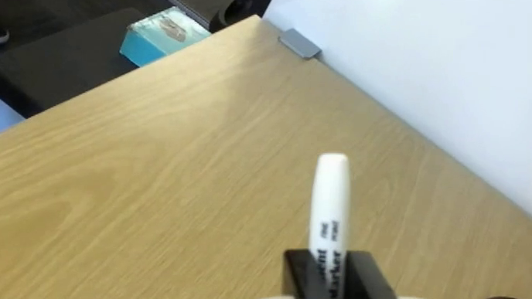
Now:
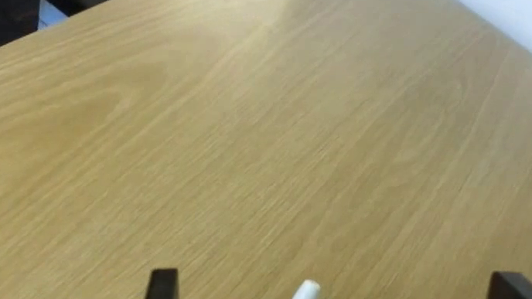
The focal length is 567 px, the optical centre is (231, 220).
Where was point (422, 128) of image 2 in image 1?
[357, 229]
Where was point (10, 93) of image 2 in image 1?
out of view
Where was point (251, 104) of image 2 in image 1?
[200, 210]
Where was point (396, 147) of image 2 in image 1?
hidden
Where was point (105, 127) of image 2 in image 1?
[57, 238]
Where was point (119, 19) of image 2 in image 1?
[69, 125]
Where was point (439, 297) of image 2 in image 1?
out of view
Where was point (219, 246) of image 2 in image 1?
out of view
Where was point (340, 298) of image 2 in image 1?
out of view
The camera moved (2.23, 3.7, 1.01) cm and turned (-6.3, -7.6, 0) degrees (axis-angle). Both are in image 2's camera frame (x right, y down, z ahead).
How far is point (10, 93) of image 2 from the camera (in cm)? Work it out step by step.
Same point in image 1: out of view, so can't triangulate
Estimated depth ~ 42.1 cm
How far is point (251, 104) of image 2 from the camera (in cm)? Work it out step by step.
Same point in image 1: (200, 210)
Lens distortion: small
With the camera's turn undone = (200, 210) rotated by (6.3, 7.6, 0) degrees = (275, 147)
Shift in y = 147 - 104 = 43 px
Pixels from centre = 147 - 220 = -73 px
Depth = (focal length * move down - pixels from centre * move ahead) / shift = (567 * 3.7 - (-73) * 1.01) / 43 = (2097.9 - (-73.73)) / 43 = 2171.63 / 43 = 50.5 cm
